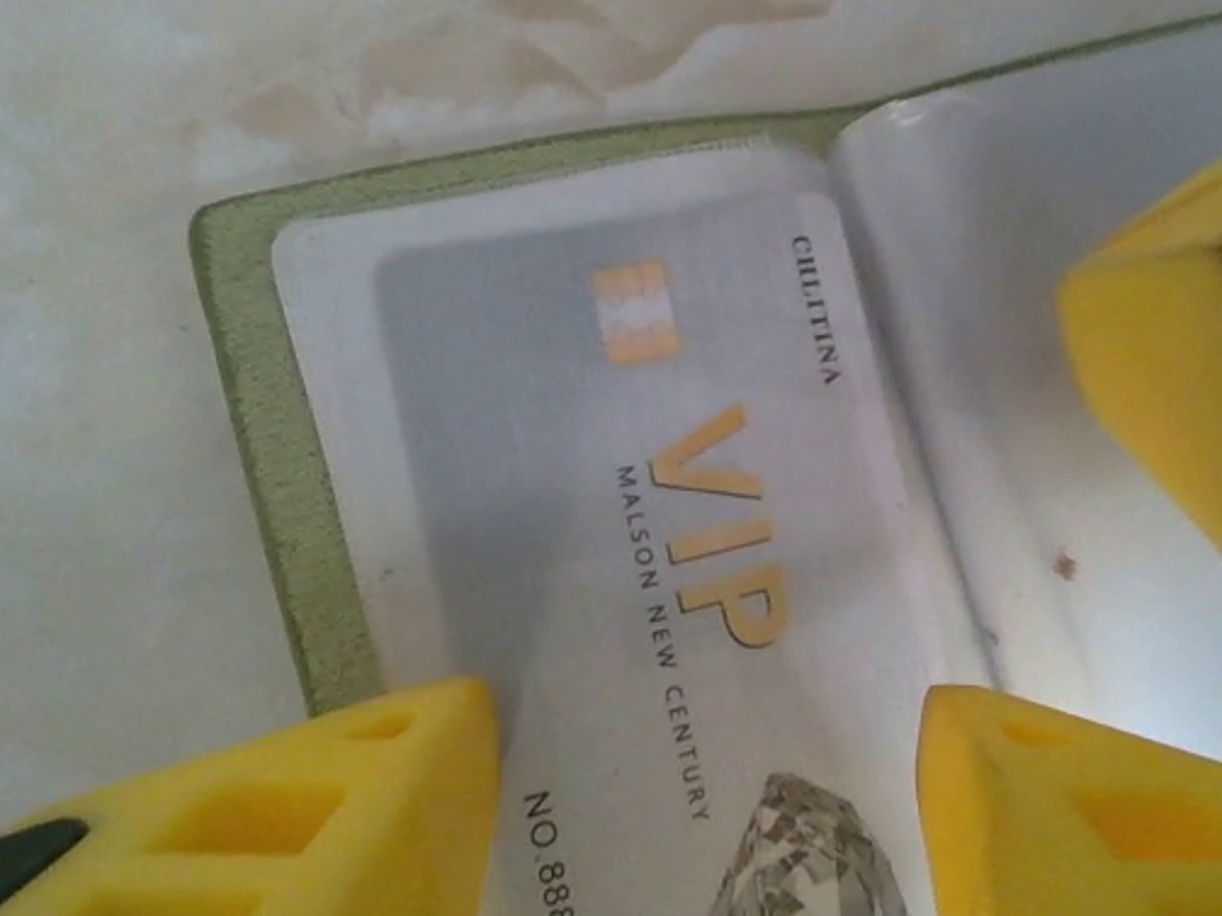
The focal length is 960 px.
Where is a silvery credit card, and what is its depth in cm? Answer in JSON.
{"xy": [659, 489], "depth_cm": 10.6}
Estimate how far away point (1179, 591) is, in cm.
11.7
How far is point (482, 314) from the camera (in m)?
0.103
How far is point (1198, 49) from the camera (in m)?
0.135
